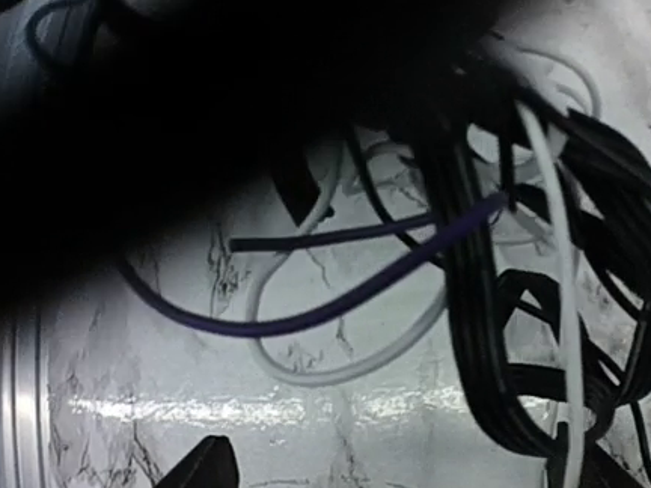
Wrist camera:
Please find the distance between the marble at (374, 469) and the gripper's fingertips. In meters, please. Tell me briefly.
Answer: 0.049 m from the fingertips.
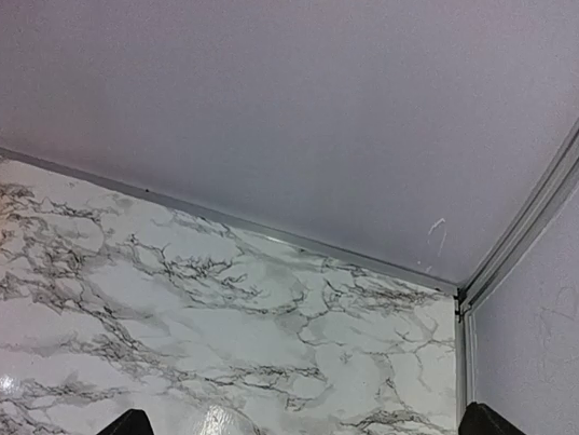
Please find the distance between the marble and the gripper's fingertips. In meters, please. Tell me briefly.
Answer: 0.310 m from the fingertips.
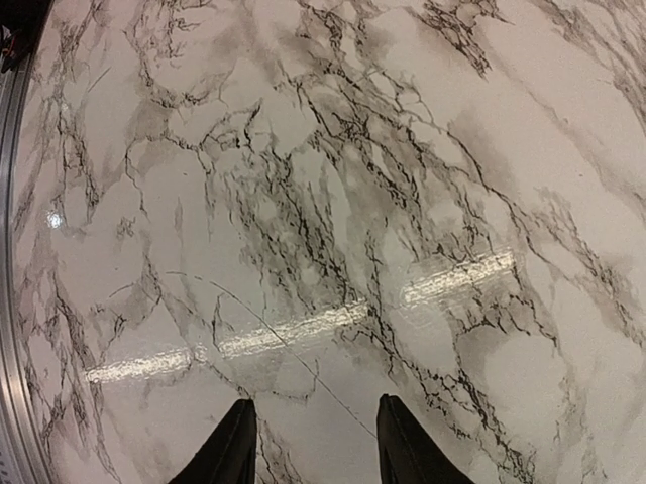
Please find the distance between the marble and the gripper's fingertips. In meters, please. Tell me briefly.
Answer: 0.107 m from the fingertips.
